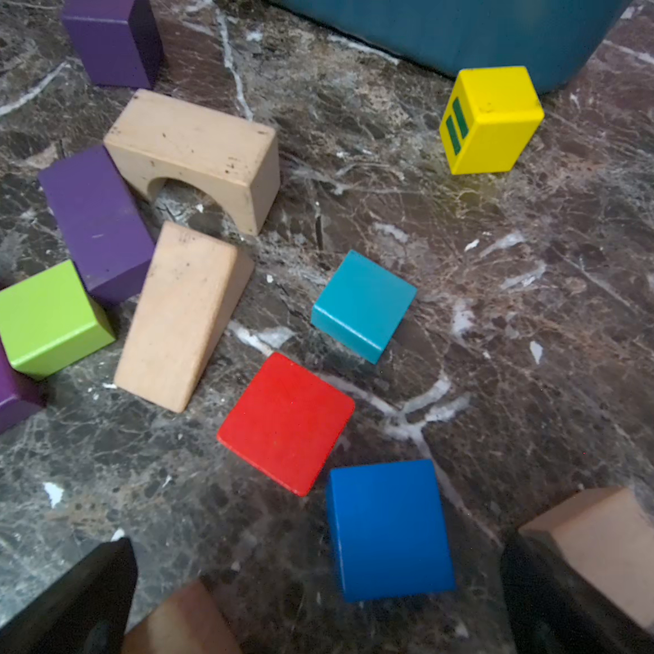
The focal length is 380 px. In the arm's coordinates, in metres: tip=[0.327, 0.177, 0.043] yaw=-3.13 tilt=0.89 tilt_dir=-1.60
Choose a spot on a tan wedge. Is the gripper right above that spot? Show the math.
Tan wedge: at (612, 554)
Going straight down, the gripper lands at: (309, 555)
Offset right in the image ≈ 0.086 m
Offset up in the image ≈ 0.002 m
Image right, in the arm's axes = (cos(yaw), sin(yaw)) = (cos(-3.13), sin(-3.13)) = (-1.000, -0.012)
Image up, in the arm's axes = (-sin(yaw), cos(yaw)) = (0.012, -1.000)
Move = offset right × image right + offset up × image up = 0.086 × (-1.000, -0.012) + 0.002 × (0.012, -1.000) = (-0.086, -0.003) m
Goal = tip + move = (0.327, 0.177) + (-0.086, -0.003) = (0.241, 0.174) m
Distance to move = √((-0.086)² + (-0.003)²) = 0.086 m
Lined up (within 0.02 m)? 0.086 ≥ 0.02, so no
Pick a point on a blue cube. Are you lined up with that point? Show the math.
Blue cube: at (387, 526)
Going straight down, the gripper lands at: (309, 555)
Offset right in the image ≈ 0.020 m
Offset up in the image ≈ 0.009 m
Image right, in the arm's axes = (cos(yaw), sin(yaw)) = (cos(-3.13), sin(-3.13)) = (-1.000, -0.012)
Image up, in the arm's axes = (-sin(yaw), cos(yaw)) = (0.012, -1.000)
Move = offset right × image right + offset up × image up = 0.020 × (-1.000, -0.012) + 0.009 × (0.012, -1.000) = (-0.020, -0.009) m
Goal = tip + move = (0.327, 0.177) + (-0.020, -0.009) = (0.307, 0.168) m
Distance to move = √((-0.020)² + (-0.009)²) = 0.022 m
Lined up (within 0.02 m)? 0.022 ≥ 0.02, so no
